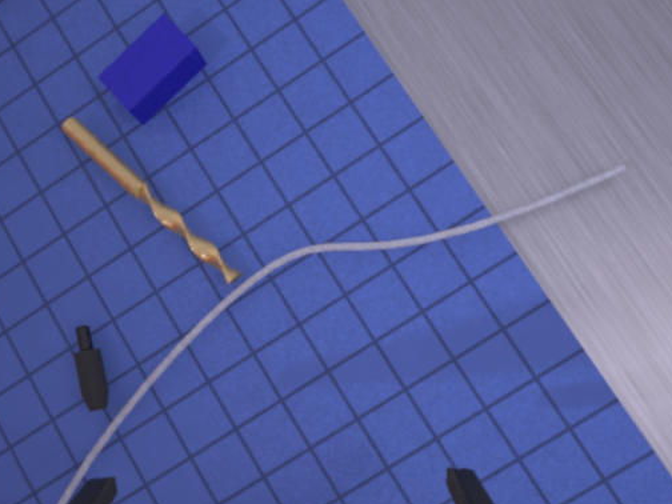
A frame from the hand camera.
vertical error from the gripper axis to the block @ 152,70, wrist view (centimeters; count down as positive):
-13
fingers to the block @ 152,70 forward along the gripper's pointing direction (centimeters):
10
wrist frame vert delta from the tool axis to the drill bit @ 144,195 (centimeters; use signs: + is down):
-8
